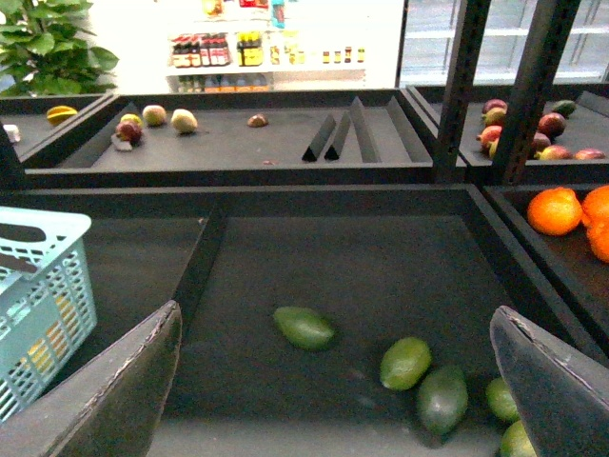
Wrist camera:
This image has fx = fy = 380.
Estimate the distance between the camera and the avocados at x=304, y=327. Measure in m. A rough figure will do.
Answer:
0.56
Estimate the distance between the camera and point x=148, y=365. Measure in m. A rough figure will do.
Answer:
0.08
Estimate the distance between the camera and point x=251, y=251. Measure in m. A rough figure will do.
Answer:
0.79
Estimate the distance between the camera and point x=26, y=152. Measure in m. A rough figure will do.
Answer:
1.09
